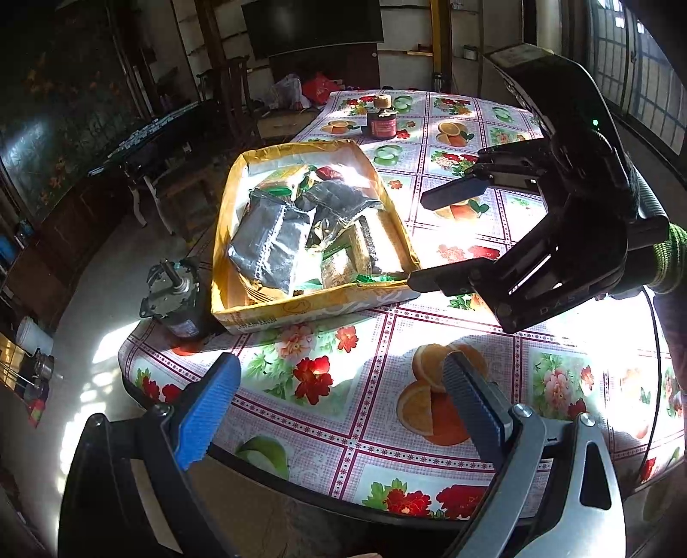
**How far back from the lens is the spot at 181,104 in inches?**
84.5

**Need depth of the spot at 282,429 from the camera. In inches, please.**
6.7

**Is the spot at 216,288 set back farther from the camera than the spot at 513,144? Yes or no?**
Yes

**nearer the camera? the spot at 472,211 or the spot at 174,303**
spot at 174,303

